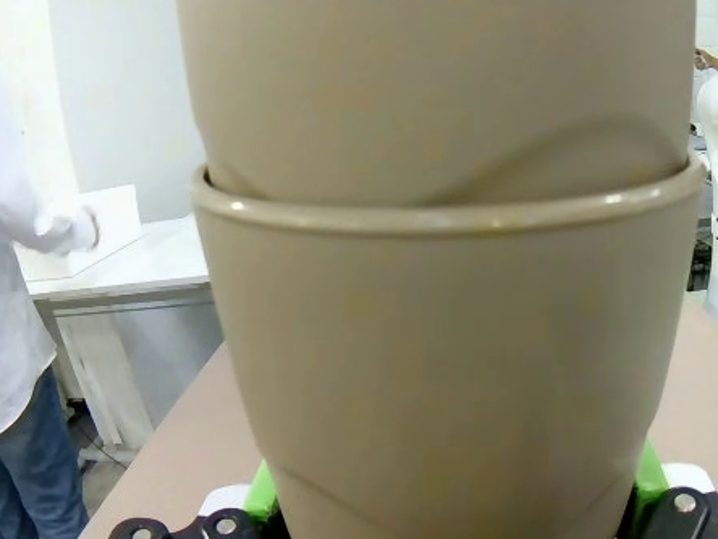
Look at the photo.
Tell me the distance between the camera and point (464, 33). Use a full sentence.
The estimated depth of point (464, 33) from the camera is 0.048 m.

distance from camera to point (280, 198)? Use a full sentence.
Seen from the camera, point (280, 198) lies at a depth of 0.061 m.

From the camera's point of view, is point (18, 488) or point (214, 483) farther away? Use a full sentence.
Depth comparison of point (214, 483) and point (18, 488): the farther is point (18, 488).

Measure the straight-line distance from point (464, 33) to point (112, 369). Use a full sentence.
Going straight from point (464, 33) to point (112, 369) covers 2.123 m.

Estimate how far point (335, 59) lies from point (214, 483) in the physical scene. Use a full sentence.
The distance from point (214, 483) to point (335, 59) is 0.471 m.

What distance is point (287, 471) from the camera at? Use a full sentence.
As far as I can tell, point (287, 471) is 0.081 m from the camera.

